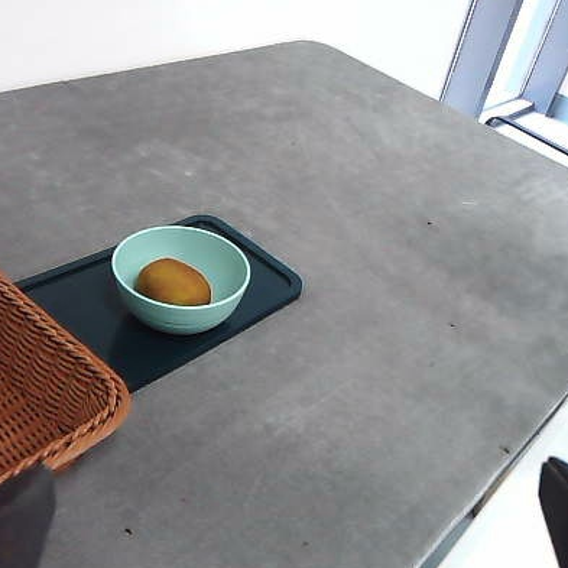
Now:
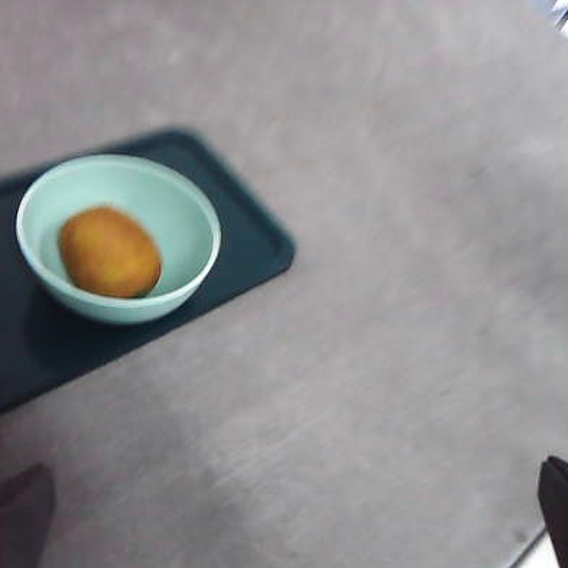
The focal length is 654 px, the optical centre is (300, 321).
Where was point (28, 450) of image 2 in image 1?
[138, 420]
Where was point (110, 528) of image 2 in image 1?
[206, 463]
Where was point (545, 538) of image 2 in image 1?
[526, 451]
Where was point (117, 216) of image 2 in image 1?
[176, 262]
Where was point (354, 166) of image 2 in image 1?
[334, 228]
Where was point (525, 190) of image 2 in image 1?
[466, 231]
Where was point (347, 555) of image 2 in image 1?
[379, 470]
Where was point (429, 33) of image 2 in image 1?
[373, 138]
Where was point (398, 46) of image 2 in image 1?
[351, 149]
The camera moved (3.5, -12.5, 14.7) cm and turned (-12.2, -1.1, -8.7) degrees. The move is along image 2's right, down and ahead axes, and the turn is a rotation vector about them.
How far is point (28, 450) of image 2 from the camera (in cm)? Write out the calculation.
In image 1: (138, 420)
Lens distortion: small
With the camera's turn undone = (138, 420) rotated by (12.2, 1.1, 8.7) degrees = (150, 256)
Shift in y = 256 - 450 = -194 px
Pixels from centre = 256 - 321 = -65 px
Depth = (focal length * move down - pixels from centre * move ahead) / shift = (654 * (-12.5) - (-65) * 14.7) / (-194) = (-8175 - (-955.5)) / (-194) = -7219.5 / (-194) = 37.2 cm
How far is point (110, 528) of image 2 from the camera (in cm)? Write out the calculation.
In image 1: (206, 463)
Lens distortion: small
With the camera's turn undone = (206, 463) rotated by (12.2, 1.1, 8.7) degrees = (211, 307)
Shift in y = 307 - 528 = -221 px
Pixels from centre = 307 - 321 = -14 px
Depth = (focal length * move down - pixels from centre * move ahead) / shift = (654 * (-12.5) - (-14) * 14.7) / (-221) = (-8175 - (-205.8)) / (-221) = -7969.2 / (-221) = 36.1 cm
